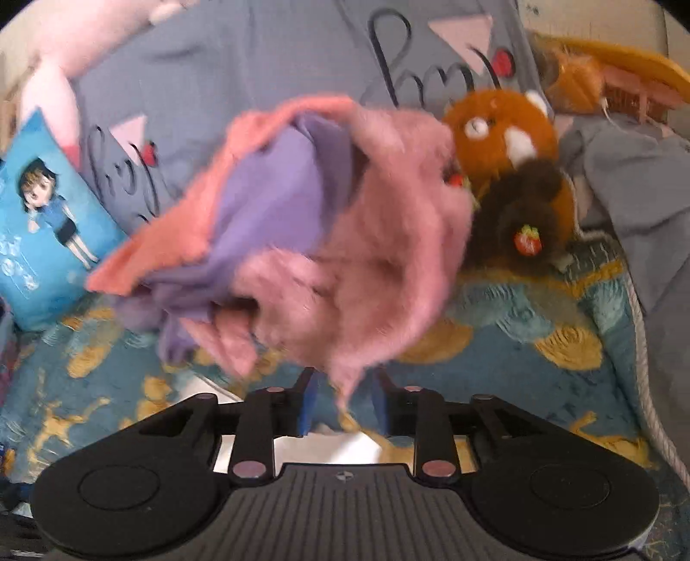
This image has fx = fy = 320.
### how far away is pixel (243,65) from the camera in this shot
Options: 665 mm | 372 mm
372 mm

### Looking at this photo, what's the depth of pixel (173,293)?
Options: 119 mm | 257 mm | 26 mm | 55 mm
257 mm

### What depth would a depth sensor at the camera report for pixel (278,318)?
Options: 515 mm | 262 mm | 133 mm
262 mm

